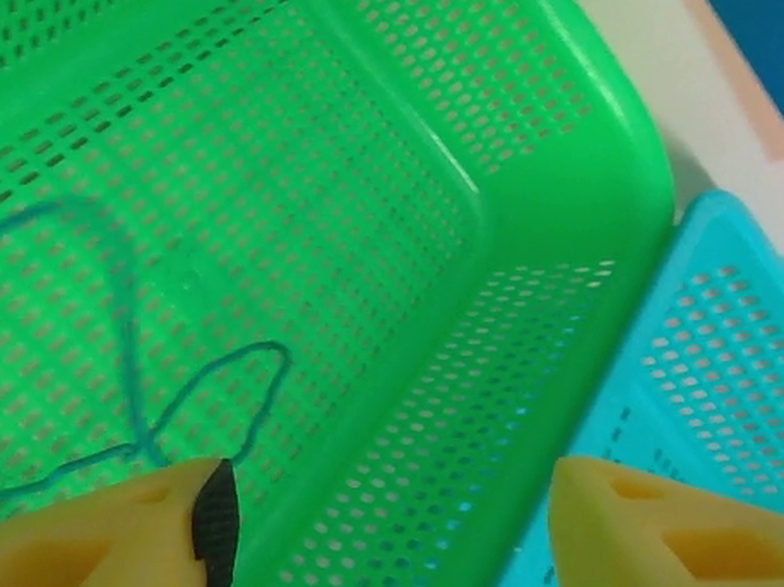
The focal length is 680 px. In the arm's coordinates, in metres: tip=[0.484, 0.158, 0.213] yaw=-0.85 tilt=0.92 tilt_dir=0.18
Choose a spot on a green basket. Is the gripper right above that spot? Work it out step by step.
Green basket: pixel (586, 156)
Going straight down, the gripper lands at: (106, 470)
Error right in the picture ≈ 0.191 m
Error up in the picture ≈ 0.141 m
Picture right, in the arm's axes = (cos(yaw), sin(yaw)) = (cos(-0.85), sin(-0.85)) = (0.660, -0.751)
Picture up, in the arm's axes = (-sin(yaw), cos(yaw)) = (0.751, 0.660)
Move = error right * picture right + error up * picture up = 0.191 * (0.660, -0.751) + 0.141 * (0.751, 0.660) = (0.232, -0.050) m
New position = tip + move = (0.484, 0.158) + (0.232, -0.050) = (0.716, 0.108) m
Length of the move = sqrt(0.232^2 + (-0.050)^2) = 0.237 m
Lined up (within 0.02 m)? 0.237 >= 0.02, so no
